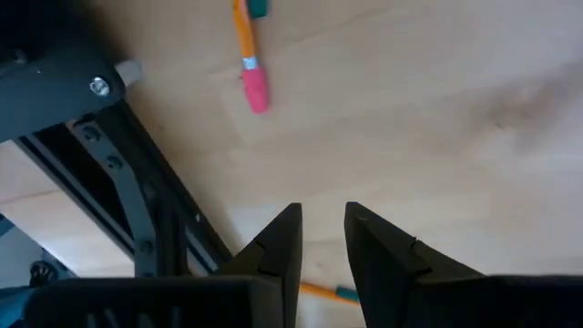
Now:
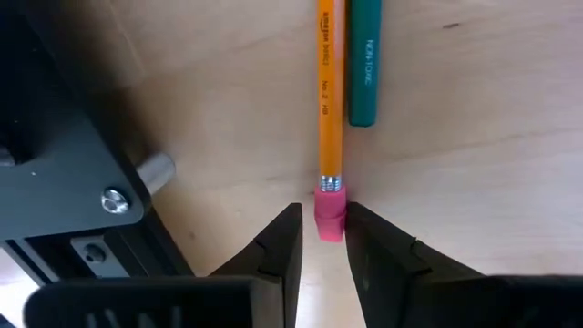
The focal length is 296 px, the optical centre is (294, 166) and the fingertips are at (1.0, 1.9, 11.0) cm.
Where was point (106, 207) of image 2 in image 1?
[93, 89]
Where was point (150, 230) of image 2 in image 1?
[127, 118]
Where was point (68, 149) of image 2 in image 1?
[62, 50]
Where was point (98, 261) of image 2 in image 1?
[94, 139]
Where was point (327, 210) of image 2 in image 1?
[249, 85]
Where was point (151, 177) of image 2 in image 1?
[125, 73]
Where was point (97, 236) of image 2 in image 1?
[90, 120]
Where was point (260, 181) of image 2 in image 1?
[204, 74]
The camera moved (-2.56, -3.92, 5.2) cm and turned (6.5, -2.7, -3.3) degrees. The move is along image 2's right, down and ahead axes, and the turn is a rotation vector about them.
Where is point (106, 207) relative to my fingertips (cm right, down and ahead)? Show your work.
Same point in image 1: (93, 89)
Lens distortion: small
Corrected for the turn = (93, 89) rotated by (-6.5, 2.7, 3.3) degrees = (121, 115)
Parallax in y = 115 - 207 = -92 px
Pixels from centre = 115 - 166 = -51 px
Depth = (focal length · move down - pixels from centre · move ahead) / parallax = (296 · (-3.92) - (-51) · 5.2) / (-92) = (-1160.32 - (-265.2)) / (-92) = -895.12 / (-92) = 9.7 cm
Right of the camera = (x - centre x) · depth / focal length = (106 - 294) · 9.7 / 296 = -6.2 cm
Down from the camera = (y - centre y) · depth / focal length = (207 - 166) · 9.7 / 296 = 1.3 cm
From the fingertips = (right, down, depth) - fingertips = (-6.2, 1.3, 9.7) - (1.0, 1.9, 11.0) = (-7.2, -0.6, -1.3) cm
Would the fingertips close on that exact spot? no
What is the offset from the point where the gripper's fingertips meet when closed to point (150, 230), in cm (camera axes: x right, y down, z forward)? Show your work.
Same point in image 1: (127, 118)
Lens distortion: small
Corrected for the turn = (127, 118) rotated by (-6.5, 2.7, 3.3) degrees = (149, 144)
Parallax in y = 144 - 230 = -86 px
Pixels from centre = 144 - 166 = -22 px
Depth = (focal length · move down - pixels from centre · move ahead) / parallax = (296 · (-3.92) - (-22) · 5.2) / (-86) = (-1160.32 - (-114.4)) / (-86) = -1045.92 / (-86) = 12.2 cm
Right of the camera = (x - centre x) · depth / focal length = (150 - 294) · 12.2 / 296 = -5.9 cm
Down from the camera = (y - centre y) · depth / focal length = (230 - 166) · 12.2 / 296 = 2.6 cm
From the fingertips = (right, down, depth) - fingertips = (-5.9, 2.6, 12.2) - (1.0, 1.9, 11.0) = (-6.9, 0.7, 1.2) cm
Would the fingertips close on that exact spot? no
